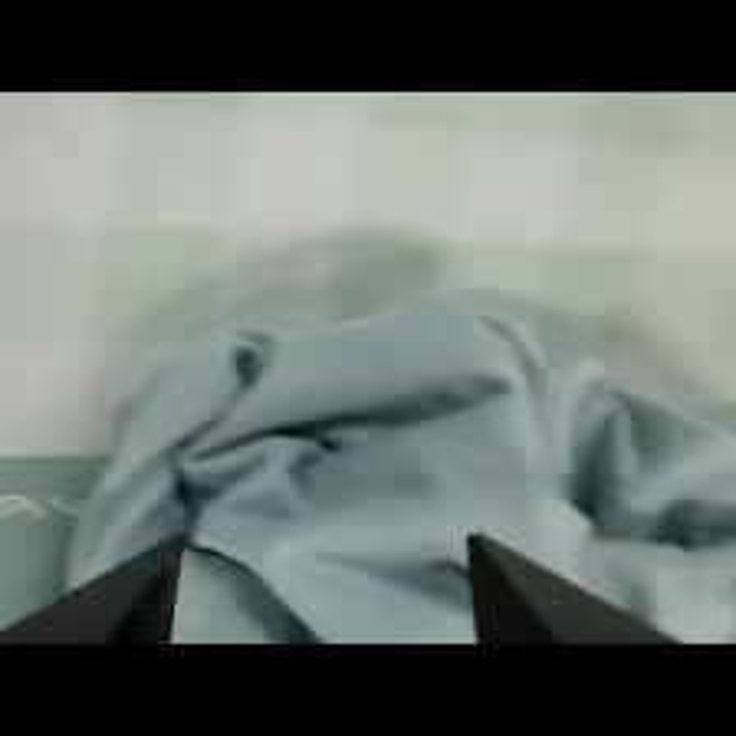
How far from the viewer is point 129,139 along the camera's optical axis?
10.01 inches

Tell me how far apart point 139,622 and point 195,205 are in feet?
0.51

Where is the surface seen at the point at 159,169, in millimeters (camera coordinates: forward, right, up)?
(259, -55, 82)

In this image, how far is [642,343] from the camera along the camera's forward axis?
0.32 meters

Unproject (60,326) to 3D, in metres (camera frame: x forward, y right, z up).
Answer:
(0.263, -0.090, 0.029)

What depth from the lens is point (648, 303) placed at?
0.32 meters

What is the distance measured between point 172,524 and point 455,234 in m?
0.15

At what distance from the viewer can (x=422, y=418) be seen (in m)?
0.26

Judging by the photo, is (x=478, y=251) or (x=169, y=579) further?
(x=478, y=251)

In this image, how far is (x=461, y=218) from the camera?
28.7 centimetres

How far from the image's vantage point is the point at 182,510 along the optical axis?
0.26 meters

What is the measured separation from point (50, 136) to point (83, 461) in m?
0.11

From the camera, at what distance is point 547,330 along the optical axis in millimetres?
307

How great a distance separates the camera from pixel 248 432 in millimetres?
257

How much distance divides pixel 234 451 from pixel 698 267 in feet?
0.69

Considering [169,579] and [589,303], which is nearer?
[169,579]

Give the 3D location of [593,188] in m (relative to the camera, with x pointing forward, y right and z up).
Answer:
(0.295, 0.107, 0.086)

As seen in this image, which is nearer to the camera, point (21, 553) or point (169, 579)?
point (169, 579)

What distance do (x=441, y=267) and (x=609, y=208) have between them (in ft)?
0.24

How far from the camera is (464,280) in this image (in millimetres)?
294

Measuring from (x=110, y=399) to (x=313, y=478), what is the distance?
0.263 feet
